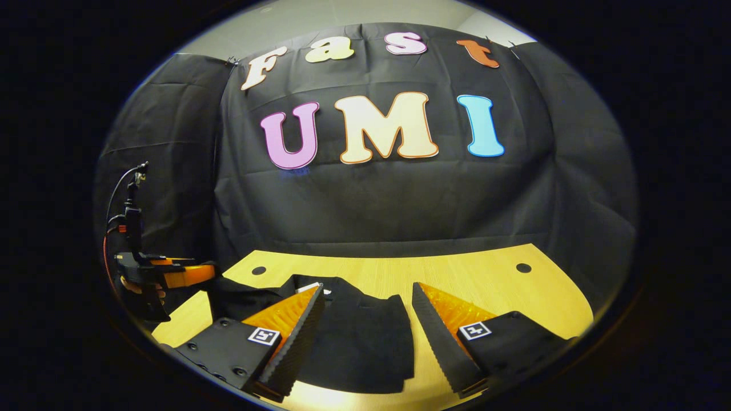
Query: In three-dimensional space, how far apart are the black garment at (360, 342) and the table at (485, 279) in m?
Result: 0.353 m
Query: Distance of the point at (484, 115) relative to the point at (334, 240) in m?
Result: 0.844 m
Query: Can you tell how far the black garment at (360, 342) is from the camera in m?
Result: 0.274 m
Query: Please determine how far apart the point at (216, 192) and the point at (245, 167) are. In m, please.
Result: 0.245 m
